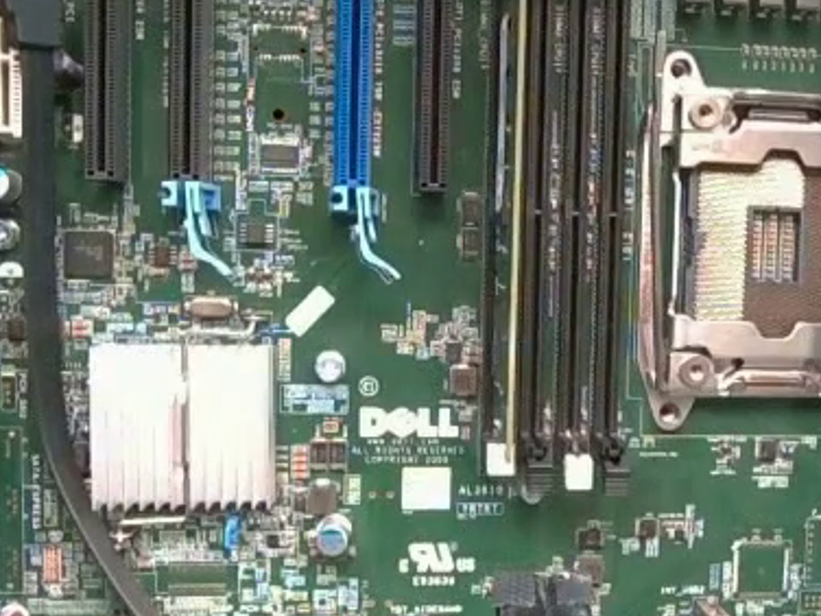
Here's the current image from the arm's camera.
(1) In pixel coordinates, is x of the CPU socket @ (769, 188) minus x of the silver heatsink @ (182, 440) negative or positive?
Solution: positive
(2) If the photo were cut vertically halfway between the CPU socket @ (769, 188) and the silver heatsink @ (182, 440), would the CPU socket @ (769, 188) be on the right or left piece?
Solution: right
